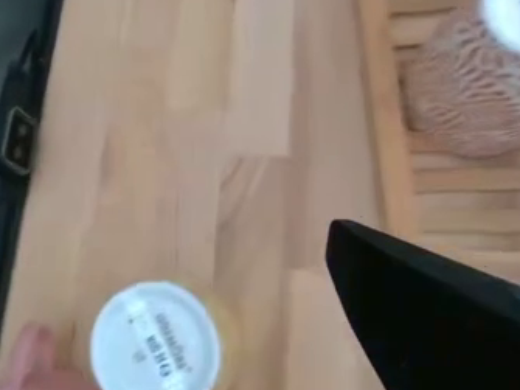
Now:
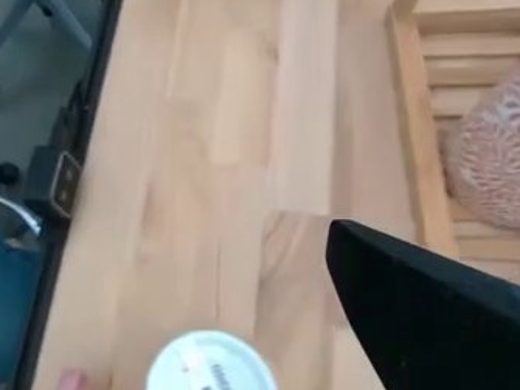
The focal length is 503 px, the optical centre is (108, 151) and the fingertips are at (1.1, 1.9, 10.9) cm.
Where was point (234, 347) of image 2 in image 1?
[178, 297]
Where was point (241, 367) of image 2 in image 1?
[184, 316]
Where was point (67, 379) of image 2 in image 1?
[26, 334]
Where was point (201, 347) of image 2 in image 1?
[145, 298]
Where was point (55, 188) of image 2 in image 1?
[6, 145]
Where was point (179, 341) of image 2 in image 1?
[125, 292]
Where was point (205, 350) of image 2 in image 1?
[149, 300]
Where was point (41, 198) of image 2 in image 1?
out of view
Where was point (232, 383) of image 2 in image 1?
[175, 331]
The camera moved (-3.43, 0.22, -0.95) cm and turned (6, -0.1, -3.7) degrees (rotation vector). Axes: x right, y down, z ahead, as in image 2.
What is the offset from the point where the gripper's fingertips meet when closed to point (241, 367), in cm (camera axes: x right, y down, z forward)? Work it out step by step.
In image 1: (184, 316)
Lens distortion: small
With the camera's turn undone = (184, 316) rotated by (-6, 0.1, 3.7) degrees = (175, 382)
Parallax in x = 175 - 241 = -66 px
Pixels from centre = 175 - 108 = 67 px
Depth = (focal length * move right - pixels from centre * move ahead) / parallax = (503 * (-3.43) - 67 * (-0.95)) / (-66) = (-1725.29 - (-63.65)) / (-66) = -1661.64 / (-66) = 25.2 cm
Right of the camera = (x - centre x) * depth / focal length = (241 - 108) * 25.2 / 503 = 6.7 cm
Down from the camera = (y - centre y) * depth / focal length = (367 - 151) * 25.2 / 503 = 10.8 cm
Offset = (right, down, depth) - fingertips = (6.7, 10.8, 25.2) - (1.1, 1.9, 10.9) = (5.6, 8.9, 14.3) cm
Between the fingers? no
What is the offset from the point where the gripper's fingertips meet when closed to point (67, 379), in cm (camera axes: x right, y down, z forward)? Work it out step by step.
In image 1: (26, 334)
Lens distortion: small
With the camera's turn undone = (26, 334) rotated by (-6, 0.1, 3.7) degrees = (9, 390)
Parallax in x = 9 - 67 = -58 px
Pixels from centre = 9 - 108 = -99 px
Depth = (focal length * move right - pixels from centre * move ahead) / parallax = (503 * (-3.43) - (-99) * (-0.95)) / (-58) = (-1725.29 - 94.05) / (-58) = -1819.34 / (-58) = 31.4 cm
Right of the camera = (x - centre x) * depth / focal length = (67 - 108) * 31.4 / 503 = -2.6 cm
Down from the camera = (y - centre y) * depth / focal length = (379 - 151) * 31.4 / 503 = 14.2 cm
Offset = (right, down, depth) - fingertips = (-2.6, 14.2, 31.4) - (1.1, 1.9, 10.9) = (-3.7, 12.3, 20.5) cm
Between the fingers? no
